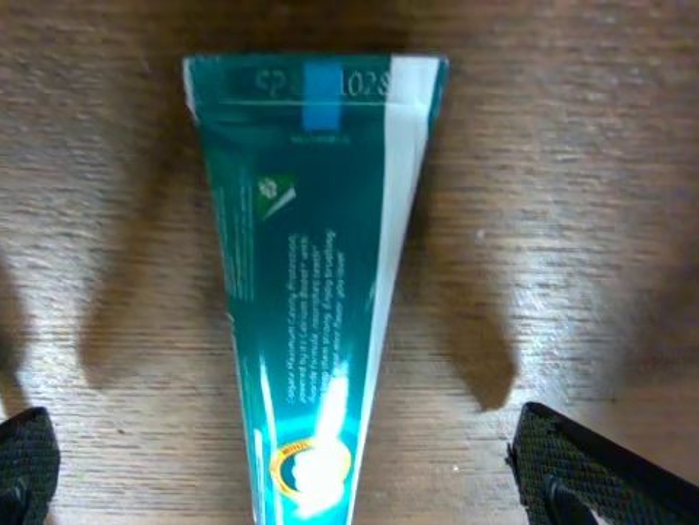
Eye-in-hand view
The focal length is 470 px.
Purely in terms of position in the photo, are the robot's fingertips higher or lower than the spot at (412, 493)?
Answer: higher
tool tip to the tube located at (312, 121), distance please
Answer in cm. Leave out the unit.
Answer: 6.2
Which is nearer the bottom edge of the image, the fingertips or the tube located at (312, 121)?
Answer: the fingertips
